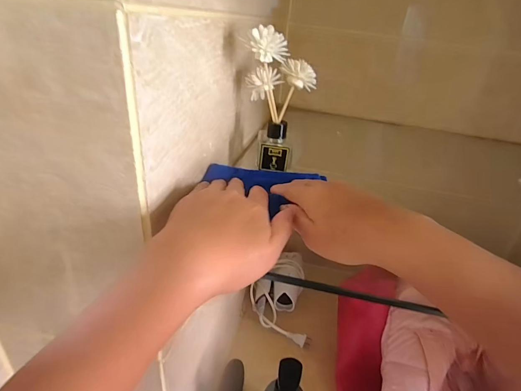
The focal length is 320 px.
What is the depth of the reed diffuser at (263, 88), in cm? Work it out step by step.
Opposite edges: (272, 25), (272, 170)
True size ≈ 16.1 cm
Size in pixels = 170 − 25 = 145 px
Depth = focal length × true size ÷ size in pixels = 320 × 16.1 ÷ 145 = 35.5 cm
